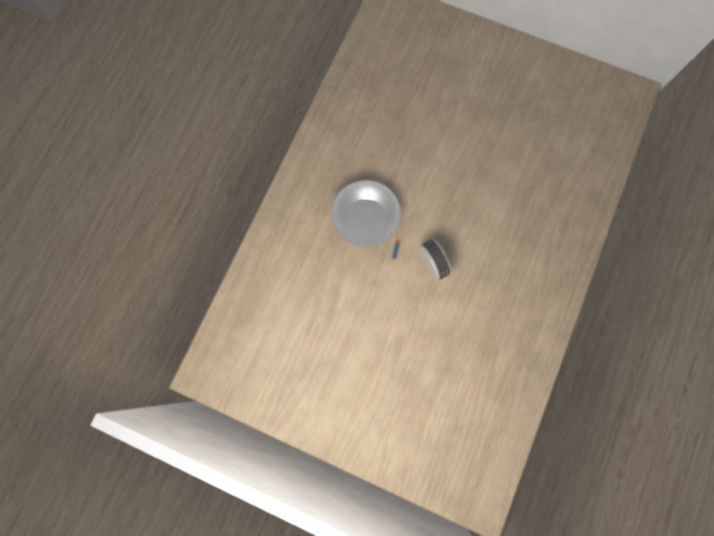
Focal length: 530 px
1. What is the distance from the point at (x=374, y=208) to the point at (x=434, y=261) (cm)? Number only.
19.9
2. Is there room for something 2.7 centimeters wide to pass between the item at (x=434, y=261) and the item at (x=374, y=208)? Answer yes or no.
Yes
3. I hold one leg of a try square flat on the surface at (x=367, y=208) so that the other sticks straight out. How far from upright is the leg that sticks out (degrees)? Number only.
0
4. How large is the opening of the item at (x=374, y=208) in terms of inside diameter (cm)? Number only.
14.7
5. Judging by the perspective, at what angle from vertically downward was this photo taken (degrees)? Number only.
12
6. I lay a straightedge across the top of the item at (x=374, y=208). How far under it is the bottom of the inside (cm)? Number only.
3.1
